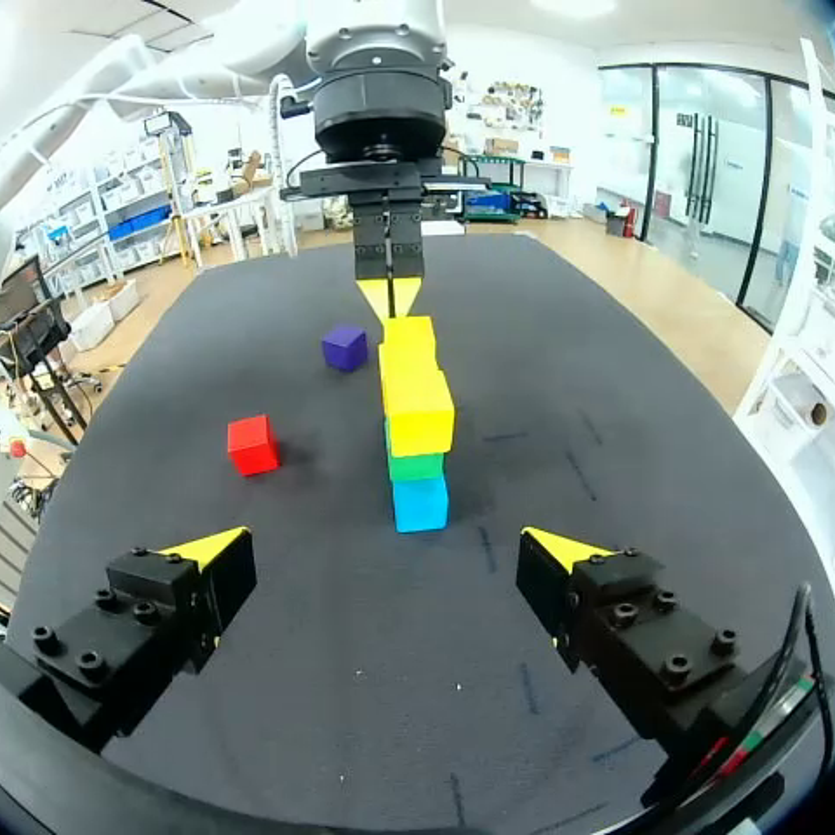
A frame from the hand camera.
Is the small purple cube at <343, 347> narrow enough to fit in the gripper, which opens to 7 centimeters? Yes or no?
Yes.
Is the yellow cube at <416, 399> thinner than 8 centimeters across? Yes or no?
Yes.
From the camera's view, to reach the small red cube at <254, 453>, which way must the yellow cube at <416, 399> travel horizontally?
Left.
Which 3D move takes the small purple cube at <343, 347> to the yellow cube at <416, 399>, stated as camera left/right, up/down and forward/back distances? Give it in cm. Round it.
6 centimeters to the right; 5 centimeters down; 15 centimeters back.
